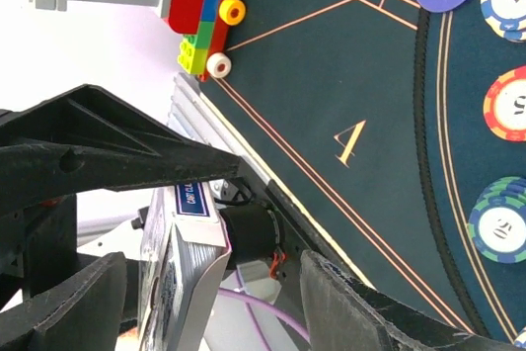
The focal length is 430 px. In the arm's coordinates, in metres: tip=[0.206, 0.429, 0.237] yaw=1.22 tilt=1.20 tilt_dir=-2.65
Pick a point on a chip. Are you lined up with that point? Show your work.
Chip: at (524, 101)
Where the gripper would land if it went straight down: (520, 232)
Offset right in the picture ~ -0.004 m
Offset up in the picture ~ 0.072 m
Picture right, in the arm's axes = (cos(yaw), sin(yaw)) = (cos(1.22), sin(1.22)) = (0.344, 0.939)
Picture up, in the arm's axes = (-sin(yaw), cos(yaw)) = (-0.939, 0.344)
Move = offset right * picture right + offset up * picture up = -0.004 * (0.344, 0.939) + 0.072 * (-0.939, 0.344) = (-0.069, 0.021) m
Goal = tip + move = (0.206, 0.429) + (-0.069, 0.021) = (0.137, 0.450) m
Distance to move = sqrt((-0.069)**2 + 0.021**2) = 0.072 m
Lined up (within 0.02 m)? 0.072 >= 0.02, so no
